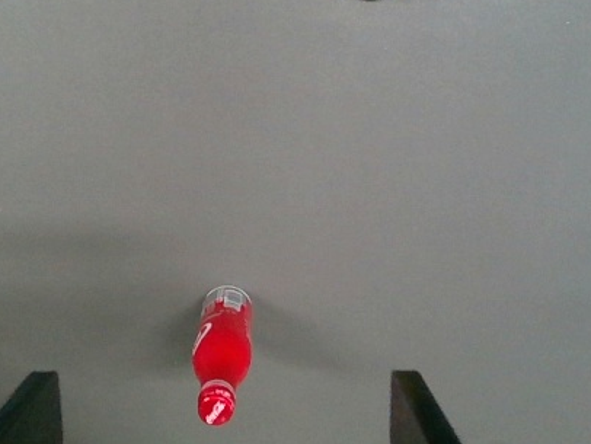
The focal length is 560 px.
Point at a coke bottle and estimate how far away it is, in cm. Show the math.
Pixel: (221, 353)
Endpoints: (192, 355), (252, 355)
Apparent size = 252 - 192 = 60 px
True size: about 5.0 cm
Depth = focal length * true size / apparent size = 560 * 5.0 / 60 = 46.7 cm
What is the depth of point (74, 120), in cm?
55.1
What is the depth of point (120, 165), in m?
0.56
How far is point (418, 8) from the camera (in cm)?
53.9
